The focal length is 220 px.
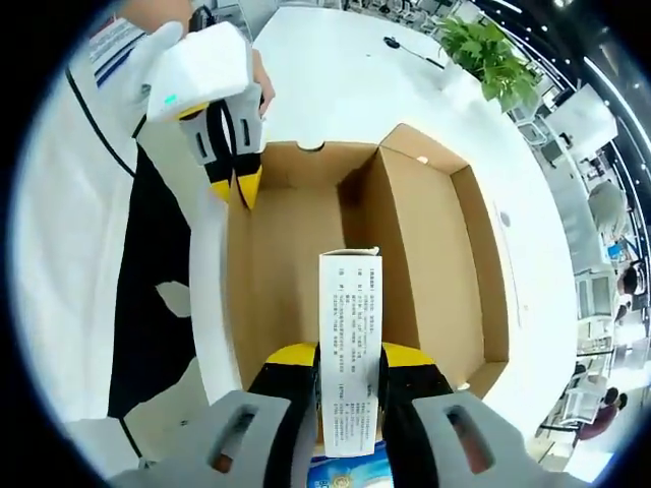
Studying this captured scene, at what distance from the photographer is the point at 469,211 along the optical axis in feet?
0.897

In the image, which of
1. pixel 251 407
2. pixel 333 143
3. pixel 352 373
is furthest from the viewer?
pixel 333 143

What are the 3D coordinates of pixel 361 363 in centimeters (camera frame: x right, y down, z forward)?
(0.9, 5.2, 8.9)

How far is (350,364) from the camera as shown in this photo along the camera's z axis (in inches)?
3.48

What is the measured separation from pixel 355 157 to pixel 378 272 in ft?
0.610

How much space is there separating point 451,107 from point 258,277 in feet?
2.266

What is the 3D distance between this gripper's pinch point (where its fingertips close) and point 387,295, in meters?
0.101

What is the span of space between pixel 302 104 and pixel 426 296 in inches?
15.34

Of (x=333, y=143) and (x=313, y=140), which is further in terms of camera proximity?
(x=313, y=140)

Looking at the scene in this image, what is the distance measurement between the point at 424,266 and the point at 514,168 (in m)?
0.645

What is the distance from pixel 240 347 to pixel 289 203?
18.5cm

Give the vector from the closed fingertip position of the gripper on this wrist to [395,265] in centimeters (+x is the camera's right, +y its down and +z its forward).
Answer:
(4.0, -3.9, 8.0)

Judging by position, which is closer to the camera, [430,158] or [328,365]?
[328,365]

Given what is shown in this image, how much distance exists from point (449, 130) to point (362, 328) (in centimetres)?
55.0

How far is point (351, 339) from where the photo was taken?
3.55 inches

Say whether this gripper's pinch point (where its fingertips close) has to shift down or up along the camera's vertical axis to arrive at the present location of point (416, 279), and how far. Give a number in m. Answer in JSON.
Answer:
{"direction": "up", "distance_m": 0.028}

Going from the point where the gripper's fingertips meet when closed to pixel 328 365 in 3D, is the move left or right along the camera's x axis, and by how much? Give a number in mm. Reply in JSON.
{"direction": "left", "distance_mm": 18}

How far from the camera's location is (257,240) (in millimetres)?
244

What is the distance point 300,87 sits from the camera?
13.96 inches

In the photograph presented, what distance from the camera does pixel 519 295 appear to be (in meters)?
0.353

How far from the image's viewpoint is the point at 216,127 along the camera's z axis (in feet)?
0.462

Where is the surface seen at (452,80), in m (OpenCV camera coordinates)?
(0.347, -0.536, 0.456)

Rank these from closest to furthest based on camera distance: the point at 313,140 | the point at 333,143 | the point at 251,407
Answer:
the point at 251,407 < the point at 333,143 < the point at 313,140

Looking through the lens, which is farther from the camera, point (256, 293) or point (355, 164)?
point (355, 164)

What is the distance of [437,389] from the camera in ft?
0.201

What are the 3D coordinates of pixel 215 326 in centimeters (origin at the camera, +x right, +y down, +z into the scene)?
(-15.2, 9.2, 21.1)

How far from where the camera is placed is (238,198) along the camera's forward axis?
188mm
